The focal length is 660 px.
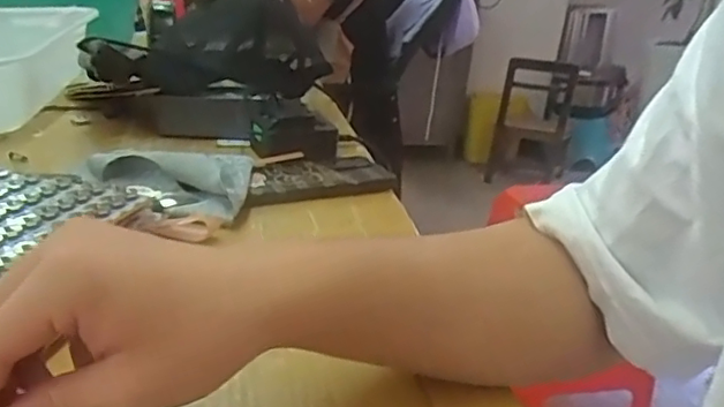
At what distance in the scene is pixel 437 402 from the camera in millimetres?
336

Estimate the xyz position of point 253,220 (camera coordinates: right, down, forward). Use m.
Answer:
(-0.090, 0.014, 0.533)

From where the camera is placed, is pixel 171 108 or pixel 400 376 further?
pixel 171 108

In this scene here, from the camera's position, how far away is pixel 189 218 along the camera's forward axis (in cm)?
50.6

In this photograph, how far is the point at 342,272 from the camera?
11.52 inches

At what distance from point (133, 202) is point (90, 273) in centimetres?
24.3

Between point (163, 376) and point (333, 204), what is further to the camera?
point (333, 204)

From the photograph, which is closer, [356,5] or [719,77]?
[719,77]

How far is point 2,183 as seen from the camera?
1.534ft

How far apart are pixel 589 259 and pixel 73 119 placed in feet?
2.20

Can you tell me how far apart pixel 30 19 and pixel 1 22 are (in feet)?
0.14

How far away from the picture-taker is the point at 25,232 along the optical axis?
392 mm

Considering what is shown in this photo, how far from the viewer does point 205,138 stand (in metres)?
0.73

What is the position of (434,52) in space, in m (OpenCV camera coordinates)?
(0.243, -0.545, 2.601)

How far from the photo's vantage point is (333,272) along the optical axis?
28.9 centimetres

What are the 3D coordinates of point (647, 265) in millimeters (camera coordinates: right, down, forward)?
(125, 30, 327)

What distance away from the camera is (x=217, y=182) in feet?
1.79

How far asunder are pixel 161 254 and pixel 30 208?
0.25 m

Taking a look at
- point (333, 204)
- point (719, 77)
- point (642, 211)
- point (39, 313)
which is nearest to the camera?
point (39, 313)

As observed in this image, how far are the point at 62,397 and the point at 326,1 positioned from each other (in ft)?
6.23

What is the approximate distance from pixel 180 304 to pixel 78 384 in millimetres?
51

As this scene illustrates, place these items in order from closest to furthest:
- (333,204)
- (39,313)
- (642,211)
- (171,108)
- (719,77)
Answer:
(39,313) → (719,77) → (642,211) → (333,204) → (171,108)

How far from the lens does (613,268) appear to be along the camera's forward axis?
338 millimetres
